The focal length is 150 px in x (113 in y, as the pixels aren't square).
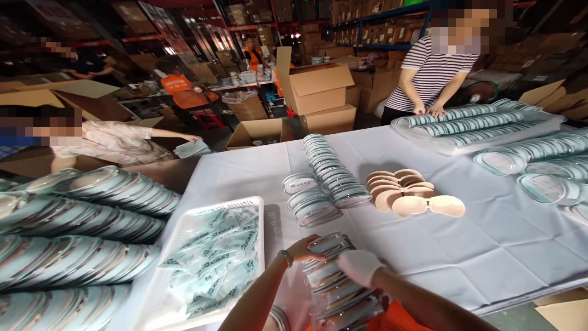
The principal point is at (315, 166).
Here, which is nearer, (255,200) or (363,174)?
(255,200)

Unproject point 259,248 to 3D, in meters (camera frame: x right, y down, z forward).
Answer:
(-0.179, 0.345, 0.465)

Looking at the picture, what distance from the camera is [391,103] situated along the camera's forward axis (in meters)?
1.17

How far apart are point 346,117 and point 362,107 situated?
1.12 meters

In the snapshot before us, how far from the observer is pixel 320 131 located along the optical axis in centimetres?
210.8

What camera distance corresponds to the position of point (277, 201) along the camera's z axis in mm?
721

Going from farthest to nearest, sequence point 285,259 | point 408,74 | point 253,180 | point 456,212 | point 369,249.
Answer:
1. point 408,74
2. point 253,180
3. point 456,212
4. point 369,249
5. point 285,259

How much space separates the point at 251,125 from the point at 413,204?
2.00 m

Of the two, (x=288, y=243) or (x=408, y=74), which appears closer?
(x=288, y=243)

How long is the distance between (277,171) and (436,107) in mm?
1202

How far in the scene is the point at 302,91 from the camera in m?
1.48

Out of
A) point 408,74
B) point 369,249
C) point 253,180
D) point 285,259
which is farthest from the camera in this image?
point 408,74

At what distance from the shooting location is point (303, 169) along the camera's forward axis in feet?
2.77

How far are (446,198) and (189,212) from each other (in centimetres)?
107.1

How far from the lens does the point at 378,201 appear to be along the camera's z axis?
2.009 ft

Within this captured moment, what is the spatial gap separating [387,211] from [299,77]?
1714 mm

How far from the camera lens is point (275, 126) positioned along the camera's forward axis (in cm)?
182.0

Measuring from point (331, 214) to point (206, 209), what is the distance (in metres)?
0.53

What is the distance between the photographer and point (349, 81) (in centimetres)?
153.6

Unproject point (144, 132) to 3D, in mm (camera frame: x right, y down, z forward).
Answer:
(-1370, -361, 1160)

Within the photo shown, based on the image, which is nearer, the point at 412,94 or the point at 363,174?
the point at 363,174

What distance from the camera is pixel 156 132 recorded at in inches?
46.18

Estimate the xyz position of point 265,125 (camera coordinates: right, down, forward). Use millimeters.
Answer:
(-650, -701, 1881)
